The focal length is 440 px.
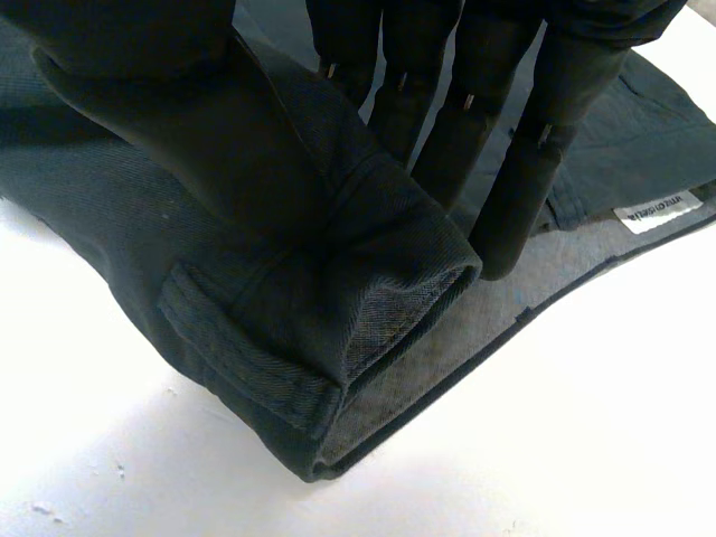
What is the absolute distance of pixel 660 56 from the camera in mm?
458

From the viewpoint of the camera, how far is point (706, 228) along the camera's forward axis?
0.341 meters
